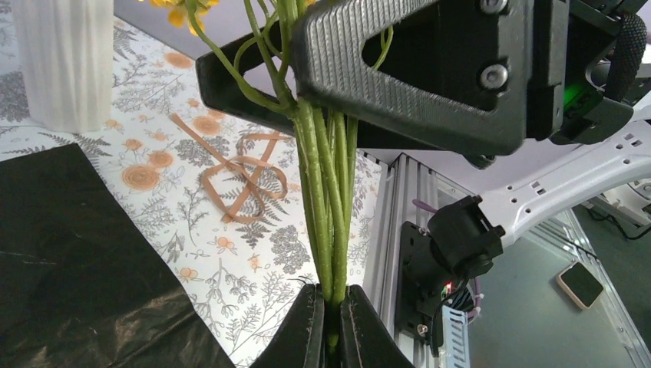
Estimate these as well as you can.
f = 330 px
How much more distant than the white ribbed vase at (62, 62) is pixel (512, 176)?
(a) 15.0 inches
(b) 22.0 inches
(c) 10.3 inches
(a) 15.0 inches
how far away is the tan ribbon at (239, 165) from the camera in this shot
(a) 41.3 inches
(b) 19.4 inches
(b) 19.4 inches
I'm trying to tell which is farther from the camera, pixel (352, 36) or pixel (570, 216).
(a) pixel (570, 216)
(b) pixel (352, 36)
(a) pixel (570, 216)
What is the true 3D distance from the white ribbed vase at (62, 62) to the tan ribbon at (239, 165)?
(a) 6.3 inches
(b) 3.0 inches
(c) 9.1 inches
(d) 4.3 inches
(c) 9.1 inches
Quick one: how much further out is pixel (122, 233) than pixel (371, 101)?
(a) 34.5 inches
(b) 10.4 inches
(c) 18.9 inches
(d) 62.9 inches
(b) 10.4 inches
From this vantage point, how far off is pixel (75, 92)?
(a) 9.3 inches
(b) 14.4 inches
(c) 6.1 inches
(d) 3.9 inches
(b) 14.4 inches
